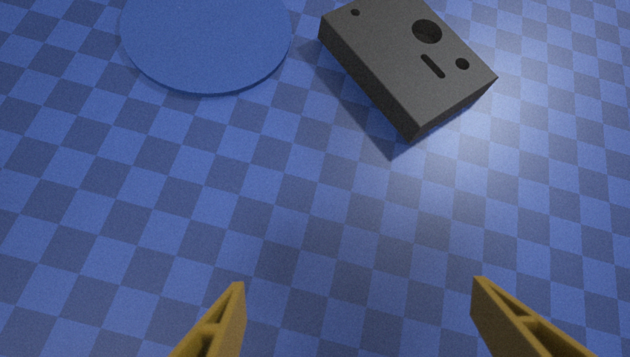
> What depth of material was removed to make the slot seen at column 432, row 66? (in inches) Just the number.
0.2
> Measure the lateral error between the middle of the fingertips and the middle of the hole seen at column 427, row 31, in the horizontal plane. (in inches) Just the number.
7.0
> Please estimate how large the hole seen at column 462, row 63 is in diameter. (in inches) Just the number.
0.4
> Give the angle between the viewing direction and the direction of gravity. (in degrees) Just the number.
24
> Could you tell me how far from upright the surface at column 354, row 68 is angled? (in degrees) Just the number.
0
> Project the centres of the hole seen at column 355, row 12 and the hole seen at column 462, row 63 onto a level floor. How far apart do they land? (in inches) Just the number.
2.8
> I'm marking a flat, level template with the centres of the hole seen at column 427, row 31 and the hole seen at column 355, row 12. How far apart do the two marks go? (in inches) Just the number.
1.8
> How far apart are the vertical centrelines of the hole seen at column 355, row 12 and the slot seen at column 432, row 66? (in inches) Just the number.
2.3
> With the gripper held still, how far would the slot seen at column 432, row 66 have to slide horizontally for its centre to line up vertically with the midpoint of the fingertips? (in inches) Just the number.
6.0
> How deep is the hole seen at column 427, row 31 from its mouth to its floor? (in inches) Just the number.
0.5
